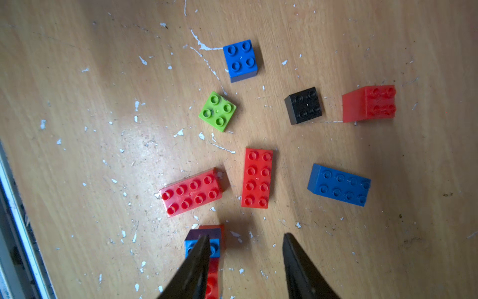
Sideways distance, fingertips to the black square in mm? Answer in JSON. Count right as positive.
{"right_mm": 65}

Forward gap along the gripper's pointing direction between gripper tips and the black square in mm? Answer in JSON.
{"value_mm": 124}

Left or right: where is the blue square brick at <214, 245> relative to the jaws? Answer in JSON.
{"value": "left"}

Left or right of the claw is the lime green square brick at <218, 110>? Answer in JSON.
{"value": "left"}

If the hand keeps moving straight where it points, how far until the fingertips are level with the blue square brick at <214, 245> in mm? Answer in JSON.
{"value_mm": 37}

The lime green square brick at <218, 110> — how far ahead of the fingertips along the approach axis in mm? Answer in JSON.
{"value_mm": 118}

